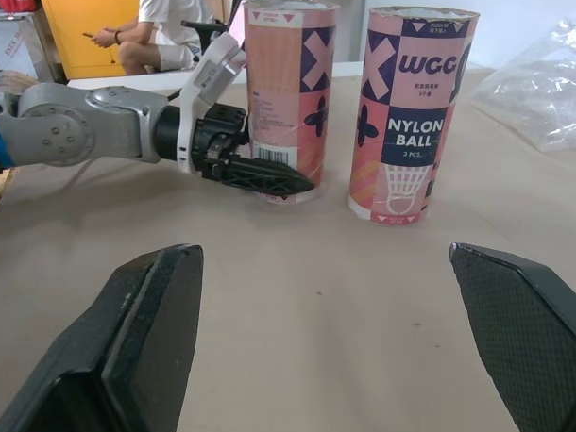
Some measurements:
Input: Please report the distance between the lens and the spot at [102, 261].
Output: Estimated at 24.8 cm.
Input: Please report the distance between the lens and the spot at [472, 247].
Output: Estimated at 9.3 cm.
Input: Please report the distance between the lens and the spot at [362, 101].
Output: Estimated at 25.9 cm.
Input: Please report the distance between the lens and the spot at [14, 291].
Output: Estimated at 22.3 cm.
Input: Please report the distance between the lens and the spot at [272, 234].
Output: Estimated at 27.9 cm.
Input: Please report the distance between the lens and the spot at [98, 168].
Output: Estimated at 35.6 cm.
